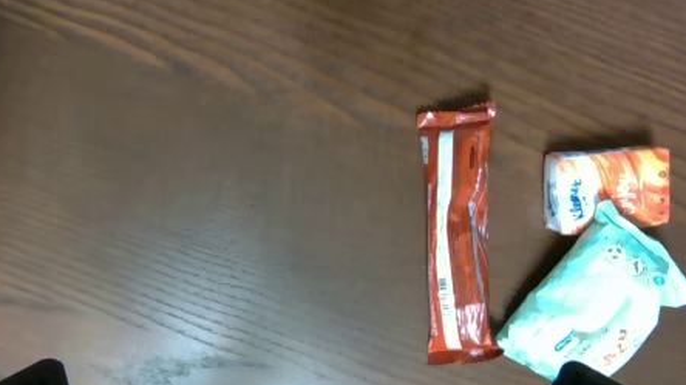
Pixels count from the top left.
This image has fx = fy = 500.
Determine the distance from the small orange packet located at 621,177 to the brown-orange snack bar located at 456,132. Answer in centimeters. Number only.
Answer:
11.1
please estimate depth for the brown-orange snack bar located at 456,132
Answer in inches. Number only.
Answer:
13.2
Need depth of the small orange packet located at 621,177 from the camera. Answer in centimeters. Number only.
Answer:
32.6
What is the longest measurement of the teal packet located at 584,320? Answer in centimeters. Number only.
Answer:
11.4
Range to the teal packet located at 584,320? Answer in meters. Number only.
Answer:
0.327
